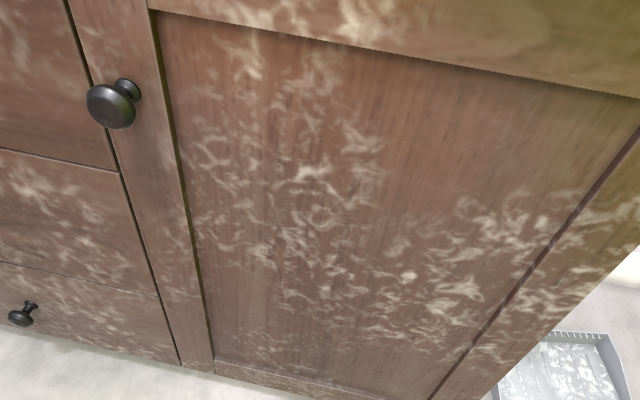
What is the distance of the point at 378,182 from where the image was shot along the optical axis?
1.103ft

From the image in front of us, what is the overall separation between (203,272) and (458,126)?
324 millimetres

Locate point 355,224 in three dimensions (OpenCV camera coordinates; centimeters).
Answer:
(3.1, 2.2, 37.5)

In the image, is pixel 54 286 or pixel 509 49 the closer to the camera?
pixel 509 49

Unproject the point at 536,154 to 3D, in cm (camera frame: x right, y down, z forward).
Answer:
(14.9, -3.1, 29.1)

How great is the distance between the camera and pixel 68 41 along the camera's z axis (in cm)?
29.0

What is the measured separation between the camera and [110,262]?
487mm

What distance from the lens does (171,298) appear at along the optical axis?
519mm

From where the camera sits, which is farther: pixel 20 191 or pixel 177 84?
pixel 20 191

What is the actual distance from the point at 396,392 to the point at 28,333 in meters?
0.650

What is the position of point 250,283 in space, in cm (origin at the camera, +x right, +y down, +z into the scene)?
(-7.8, 9.4, 47.6)

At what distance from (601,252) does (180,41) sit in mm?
350

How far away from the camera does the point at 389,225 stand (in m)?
0.368

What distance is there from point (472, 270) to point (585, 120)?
0.169m

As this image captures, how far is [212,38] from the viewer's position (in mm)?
277

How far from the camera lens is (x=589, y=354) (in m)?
0.835

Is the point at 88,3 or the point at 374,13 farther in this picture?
the point at 88,3

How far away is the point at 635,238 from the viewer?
316 millimetres

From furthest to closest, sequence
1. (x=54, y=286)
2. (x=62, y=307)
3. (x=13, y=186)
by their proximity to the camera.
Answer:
(x=62, y=307) > (x=54, y=286) > (x=13, y=186)

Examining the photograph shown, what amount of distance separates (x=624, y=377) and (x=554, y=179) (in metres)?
0.694

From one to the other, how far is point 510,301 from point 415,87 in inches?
9.40

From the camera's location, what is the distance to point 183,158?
359mm

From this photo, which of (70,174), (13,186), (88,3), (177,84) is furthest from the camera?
(13,186)
